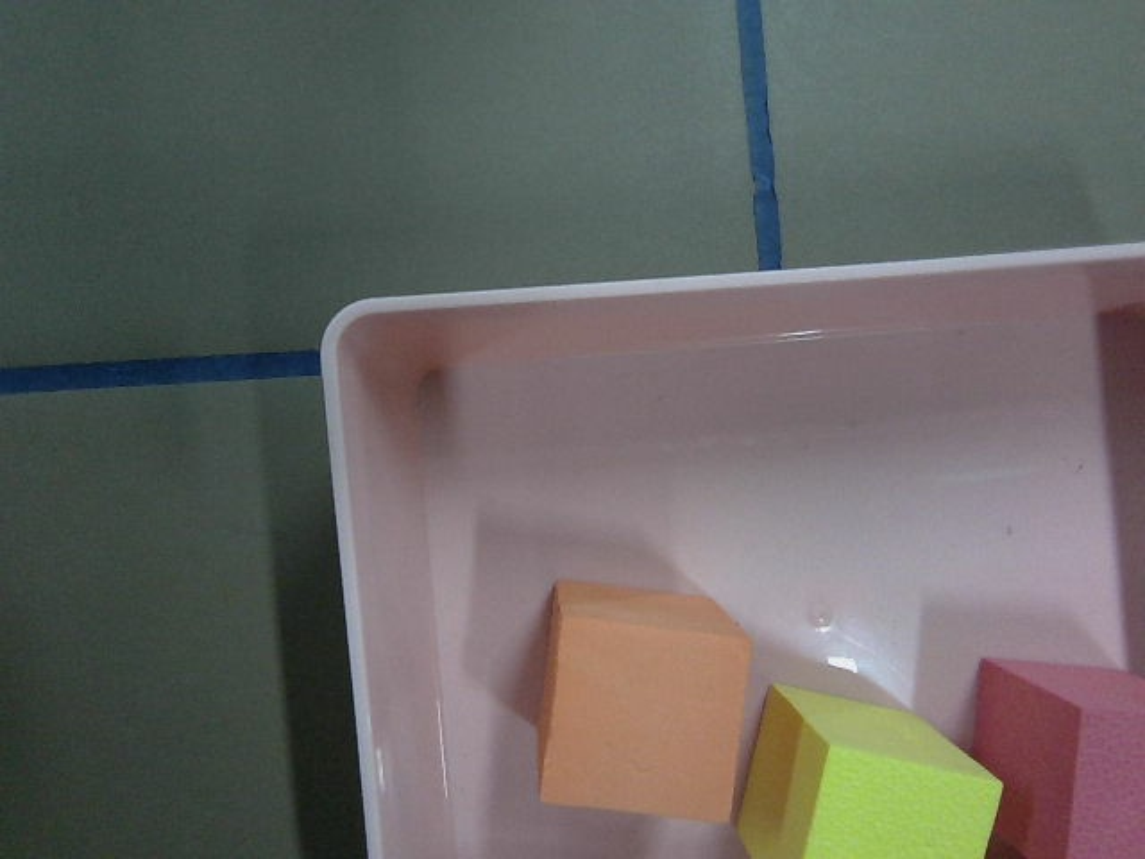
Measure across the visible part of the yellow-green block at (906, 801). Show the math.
Real size ≈ 8.5 cm
Edges: (753, 768), (994, 820)
Apparent size = sqrt((994 - 753)^2 + (820 - 768)^2) = 247 px
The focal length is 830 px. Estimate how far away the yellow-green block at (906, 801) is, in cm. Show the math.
Distance = focal length * real size / apparent size = 830 * 8.5 / 247 = 28.6 cm
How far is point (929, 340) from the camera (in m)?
0.337
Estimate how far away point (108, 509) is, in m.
0.321
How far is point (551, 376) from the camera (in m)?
0.328
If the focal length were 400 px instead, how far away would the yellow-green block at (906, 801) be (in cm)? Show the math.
Distance = focal length * real size / apparent size = 400 * 8.5 / 247 = 13.8 cm
